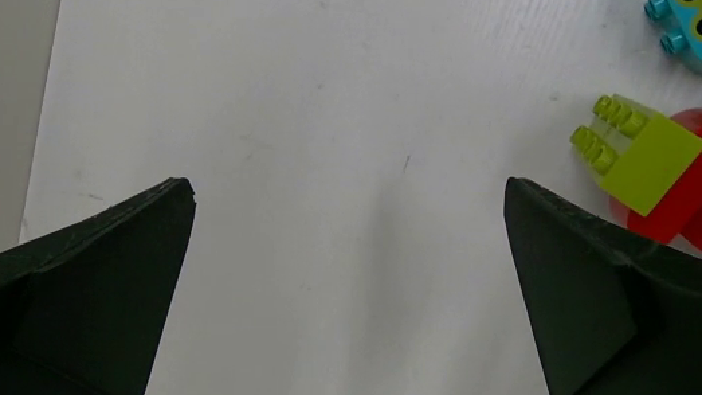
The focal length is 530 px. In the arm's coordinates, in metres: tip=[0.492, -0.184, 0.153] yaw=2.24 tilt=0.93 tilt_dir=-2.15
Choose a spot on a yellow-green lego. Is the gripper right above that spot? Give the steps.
Yellow-green lego: at (634, 151)
Spot straight below the gripper: (455, 156)
Gap right in the image ≈ 0.078 m
Gap up in the image ≈ 0.008 m
Image right, in the arm's axes = (cos(yaw), sin(yaw)) = (cos(2.24), sin(2.24)) = (-0.620, 0.784)
Image up, in the arm's axes = (-sin(yaw), cos(yaw)) = (-0.784, -0.620)
Move = gap right × image right + gap up × image up = 0.078 × (-0.620, 0.784) + 0.008 × (-0.784, -0.620) = (-0.055, 0.056) m
Target = tip + move = (0.492, -0.184) + (-0.055, 0.056) = (0.437, -0.128) m
Length of the move = √((-0.055)² + 0.056²) = 0.078 m
Lined up (within 0.02 m)? 0.078 ≥ 0.02, so no
